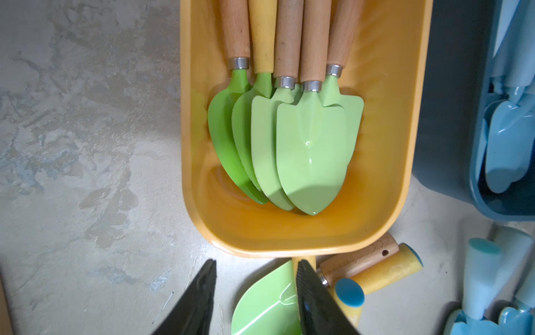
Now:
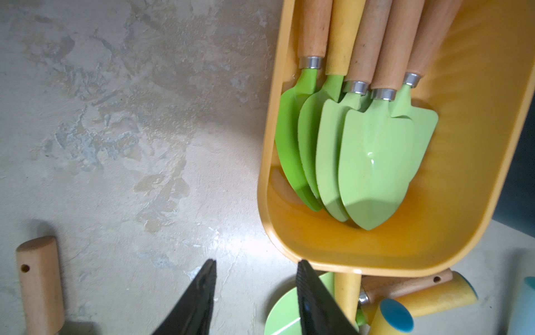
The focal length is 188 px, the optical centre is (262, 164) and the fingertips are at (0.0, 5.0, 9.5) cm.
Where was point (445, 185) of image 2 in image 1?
[374, 163]
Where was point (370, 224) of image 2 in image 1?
[315, 208]
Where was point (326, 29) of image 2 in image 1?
[245, 31]
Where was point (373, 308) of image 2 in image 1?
[332, 290]
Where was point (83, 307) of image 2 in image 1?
out of view
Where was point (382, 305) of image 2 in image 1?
[337, 286]
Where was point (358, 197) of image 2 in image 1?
[300, 185]
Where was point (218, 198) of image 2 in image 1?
[169, 204]
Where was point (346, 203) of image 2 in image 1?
[288, 192]
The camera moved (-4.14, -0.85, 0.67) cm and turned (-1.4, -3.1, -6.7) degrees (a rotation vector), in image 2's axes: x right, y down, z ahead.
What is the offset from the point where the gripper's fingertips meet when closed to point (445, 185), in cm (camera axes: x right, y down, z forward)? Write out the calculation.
In image 1: (374, 163)
Lens distortion: small
With the camera's turn undone = (374, 163) rotated by (1.4, 3.1, 6.7) degrees = (388, 172)
Disparity in x = 388 − 445 = -57 px
Pixels from centre = 388 − 262 = 126 px
Depth = (focal length × move right − pixels from centre × move ahead) ÷ disparity = (188 × (-4.14) − 126 × 0.67) ÷ (-57) = (-778.32 − 84.42) ÷ (-57) = -862.74 ÷ (-57) = 15.1 cm
Right of the camera = (x − centre x) × depth ÷ focal length = (445 − 262) × 15.1 ÷ 188 = 14.7 cm
Down from the camera = (y − centre y) × depth ÷ focal length = (185 − 164) × 15.1 ÷ 188 = 1.7 cm
From the fingertips = (right, down, depth) − fingertips = (14.7, 1.7, 15.1) − (0.0, 5.0, 9.5) = (14.7, -3.3, 5.6) cm
Between the fingers? no
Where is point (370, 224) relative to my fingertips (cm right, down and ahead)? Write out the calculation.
In image 1: (315, 208)
Lens distortion: small
With the camera's turn undone = (315, 208) rotated by (1.4, 3.1, 6.7) degrees = (320, 210)
Disparity in x = 320 − 370 = -50 px
Pixels from centre = 320 − 262 = 58 px
Depth = (focal length × move right − pixels from centre × move ahead) ÷ disparity = (188 × (-4.14) − 58 × 0.67) ÷ (-50) = (-778.32 − 38.86) ÷ (-50) = -817.18 ÷ (-50) = 16.3 cm
Right of the camera ≈ 9.4 cm
Down from the camera ≈ 4.9 cm
From the fingertips = (right, down, depth) − fingertips = (9.4, 4.9, 16.3) − (0.0, 5.0, 9.5) = (9.4, -0.1, 6.8) cm
Between the fingers? no
